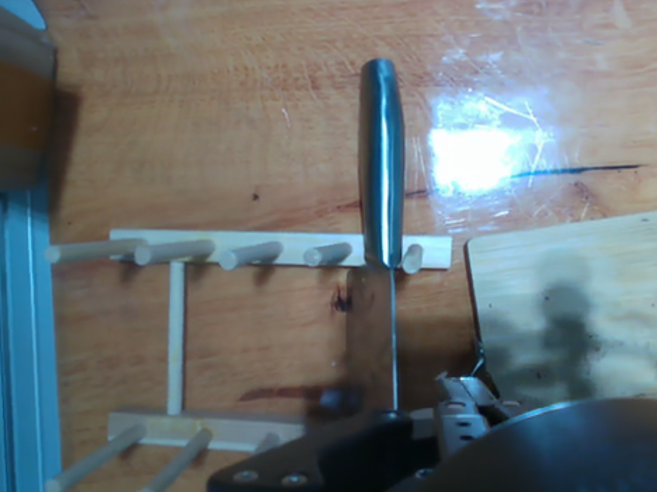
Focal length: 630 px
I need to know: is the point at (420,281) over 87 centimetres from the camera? Nope
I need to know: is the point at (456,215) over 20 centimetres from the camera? Yep
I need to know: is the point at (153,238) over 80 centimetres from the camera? Nope
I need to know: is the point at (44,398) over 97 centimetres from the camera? Nope
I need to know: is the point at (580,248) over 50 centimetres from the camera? Nope
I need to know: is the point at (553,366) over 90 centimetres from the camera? Nope
